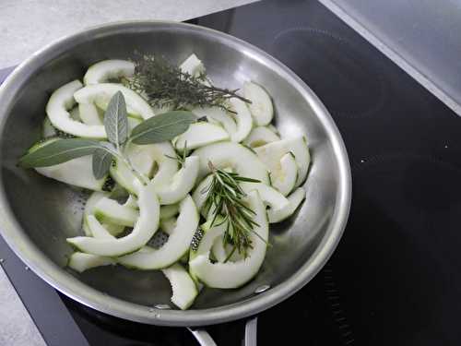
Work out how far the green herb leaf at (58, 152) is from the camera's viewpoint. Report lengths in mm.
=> 531 mm.
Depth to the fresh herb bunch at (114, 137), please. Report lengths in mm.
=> 544 mm.
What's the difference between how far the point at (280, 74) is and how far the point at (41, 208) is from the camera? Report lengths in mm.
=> 95 mm.
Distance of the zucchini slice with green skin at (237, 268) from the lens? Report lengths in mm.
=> 531 mm.
